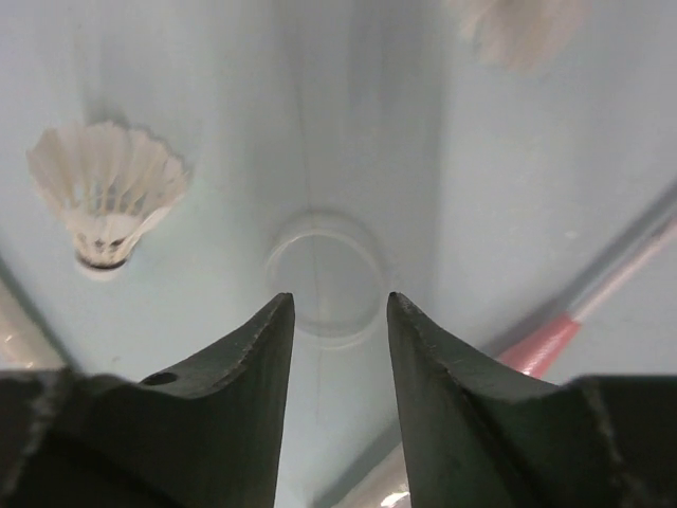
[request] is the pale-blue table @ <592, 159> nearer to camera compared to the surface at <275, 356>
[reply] nope
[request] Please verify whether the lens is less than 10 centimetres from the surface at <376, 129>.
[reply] nope
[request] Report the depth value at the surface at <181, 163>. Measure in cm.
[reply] about 22.0 centimetres
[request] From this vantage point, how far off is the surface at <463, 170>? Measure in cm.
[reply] about 18.6 centimetres
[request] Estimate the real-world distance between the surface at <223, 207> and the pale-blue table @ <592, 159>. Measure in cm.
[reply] about 17.7 centimetres
